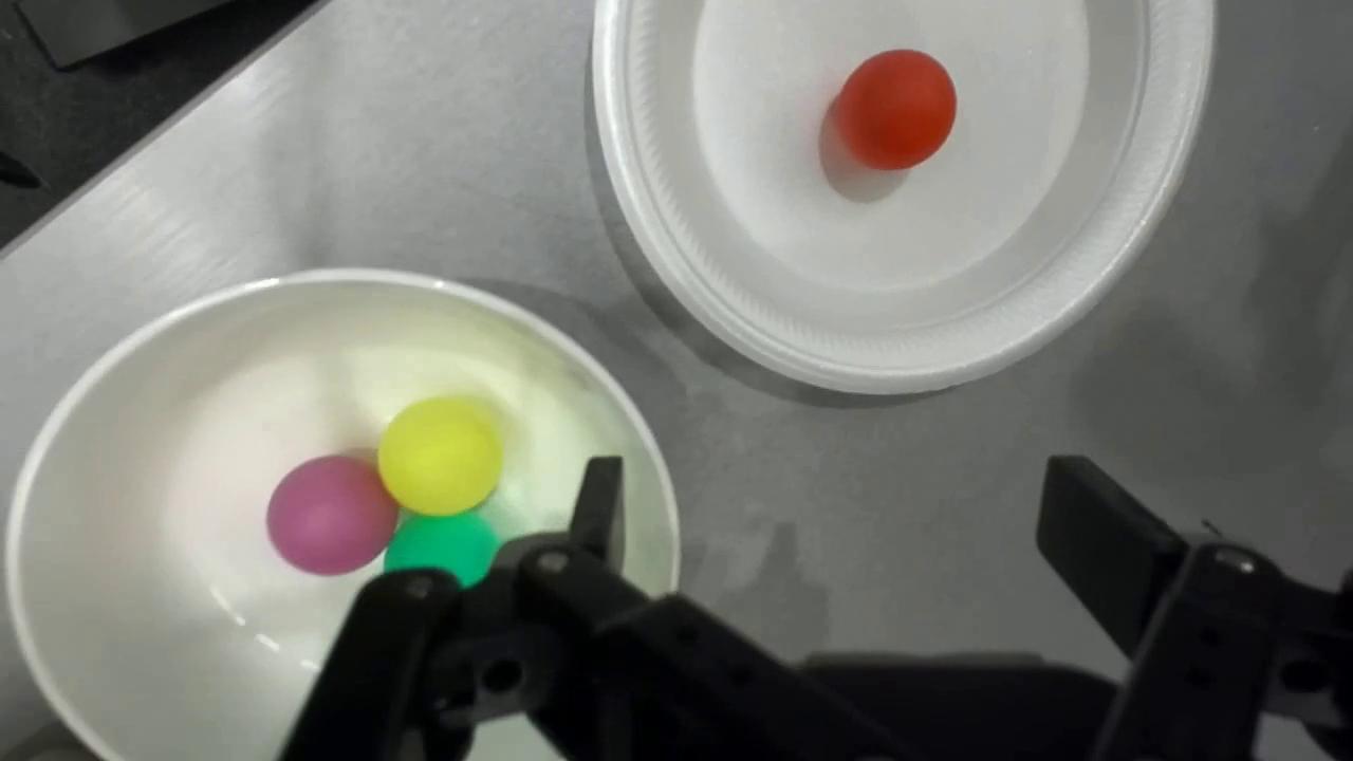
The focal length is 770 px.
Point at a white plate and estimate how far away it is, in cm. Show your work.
Position in the image: (899, 338)
Edge pixels: (616, 197), (1172, 197)
Size in the image = 1172 - 616 = 556 px
Actual size ≈ 20.5 cm
Distance = focal length * actual size / size in the image = 770 * 20.5 / 556 = 28.4 cm
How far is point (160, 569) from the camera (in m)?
0.255
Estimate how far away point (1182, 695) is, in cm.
8.1
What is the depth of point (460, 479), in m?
0.250
